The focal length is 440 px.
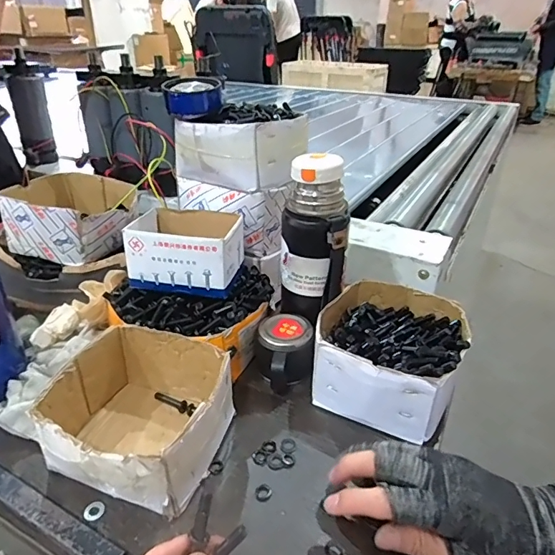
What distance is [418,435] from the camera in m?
0.42

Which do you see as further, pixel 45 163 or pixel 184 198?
pixel 45 163

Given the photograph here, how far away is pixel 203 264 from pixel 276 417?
0.576 ft

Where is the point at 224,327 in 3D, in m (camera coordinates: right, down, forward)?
(-0.057, 0.054, 0.473)

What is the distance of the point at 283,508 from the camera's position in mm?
367

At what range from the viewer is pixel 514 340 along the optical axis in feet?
5.46

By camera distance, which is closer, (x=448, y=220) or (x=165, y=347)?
(x=165, y=347)

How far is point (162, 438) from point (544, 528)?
32.2 centimetres

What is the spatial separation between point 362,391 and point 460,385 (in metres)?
1.34

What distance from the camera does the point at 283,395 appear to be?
1.576ft

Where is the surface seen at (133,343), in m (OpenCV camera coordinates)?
(-0.152, 0.070, 0.467)

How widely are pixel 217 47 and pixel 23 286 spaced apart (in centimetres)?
237.9

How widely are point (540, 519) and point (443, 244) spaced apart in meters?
0.43

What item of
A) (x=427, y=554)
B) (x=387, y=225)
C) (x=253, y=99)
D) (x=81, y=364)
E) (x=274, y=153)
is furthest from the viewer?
(x=253, y=99)

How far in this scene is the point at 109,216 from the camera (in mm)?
594

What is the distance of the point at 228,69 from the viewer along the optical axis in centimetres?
260.2

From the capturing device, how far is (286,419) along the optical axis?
451mm

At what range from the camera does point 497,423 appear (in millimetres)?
1530

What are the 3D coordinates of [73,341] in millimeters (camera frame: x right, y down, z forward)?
(-225, 71, 485)

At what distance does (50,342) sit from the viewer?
48.7cm

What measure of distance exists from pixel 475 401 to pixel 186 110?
148.1cm

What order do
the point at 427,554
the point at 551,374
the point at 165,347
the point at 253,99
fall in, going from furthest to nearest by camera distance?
the point at 253,99 → the point at 551,374 → the point at 165,347 → the point at 427,554

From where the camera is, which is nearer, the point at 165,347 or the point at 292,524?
the point at 292,524
